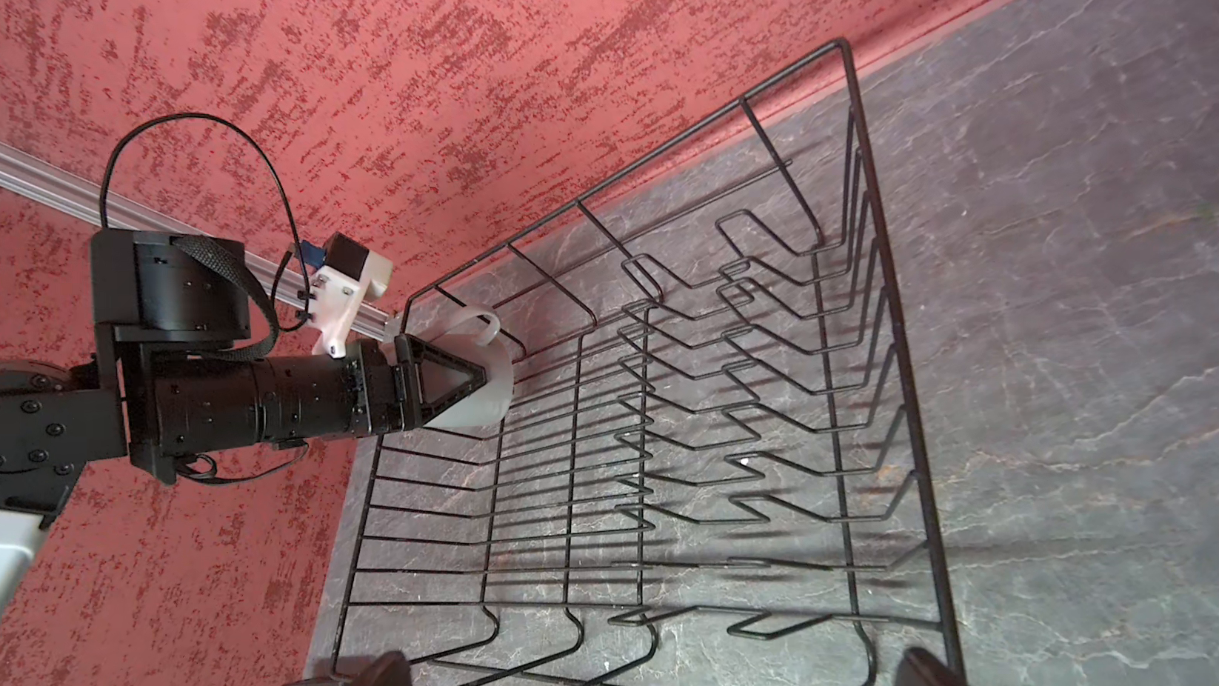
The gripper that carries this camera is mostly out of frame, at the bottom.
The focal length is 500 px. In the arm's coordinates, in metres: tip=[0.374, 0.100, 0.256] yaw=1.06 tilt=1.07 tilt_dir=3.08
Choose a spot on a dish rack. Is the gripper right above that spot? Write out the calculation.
Dish rack: pixel (706, 503)
Where the gripper would land: (919, 657)
Error right in the picture ≈ -0.123 m
Error up in the picture ≈ 0.096 m
Picture right, in the arm's axes = (cos(yaw), sin(yaw)) = (cos(1.06), sin(1.06)) = (0.489, 0.872)
Picture up, in the arm's axes = (-sin(yaw), cos(yaw)) = (-0.872, 0.489)
Move = error right × picture right + error up × picture up = -0.123 × (0.489, 0.872) + 0.096 × (-0.872, 0.489) = (-0.144, -0.060) m
Target = tip + move = (0.374, 0.100) + (-0.144, -0.060) = (0.230, 0.040) m
Distance to move = √((-0.144)² + (-0.060)²) = 0.156 m
Lined up (within 0.02 m)? 0.156 ≥ 0.02, so no
